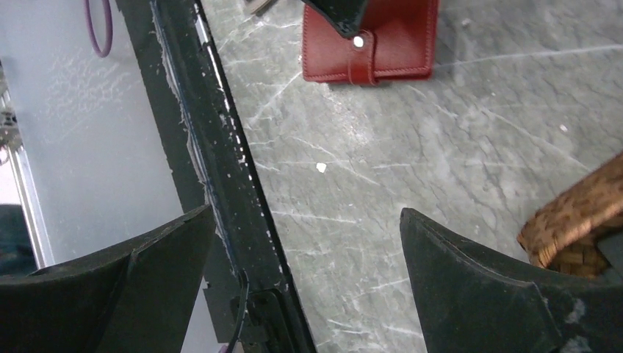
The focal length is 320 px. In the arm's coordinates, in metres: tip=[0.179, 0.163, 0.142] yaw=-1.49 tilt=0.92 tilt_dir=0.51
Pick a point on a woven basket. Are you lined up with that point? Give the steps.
Woven basket: at (580, 217)
Spot straight below the gripper: (389, 188)
Error right in the picture ~ 0.114 m
Error up in the picture ~ -0.002 m
Picture right, in the arm's axes = (cos(yaw), sin(yaw)) = (cos(-1.49), sin(-1.49)) = (0.081, -0.997)
Picture up, in the arm's axes = (-sin(yaw), cos(yaw)) = (0.997, 0.081)
Move = error right * picture right + error up * picture up = 0.114 * (0.081, -0.997) + (-0.002) * (0.997, 0.081) = (0.007, -0.114) m
New position = tip + move = (0.179, 0.163) + (0.007, -0.114) = (0.186, 0.049) m
Distance to move = sqrt(0.007**2 + (-0.114)**2) = 0.114 m
Lined up (within 0.02 m)? 0.114 >= 0.02, so no
